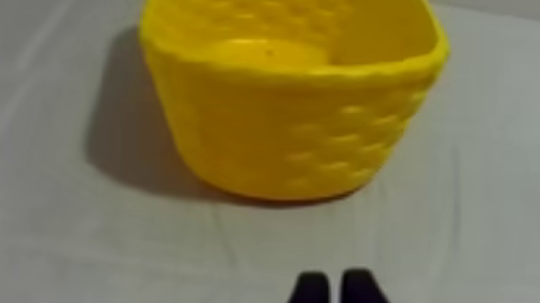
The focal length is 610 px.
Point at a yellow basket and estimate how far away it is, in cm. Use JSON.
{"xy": [292, 38], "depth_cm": 55.2}
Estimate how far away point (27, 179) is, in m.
0.386
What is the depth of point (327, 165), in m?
0.381
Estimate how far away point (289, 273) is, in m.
0.365
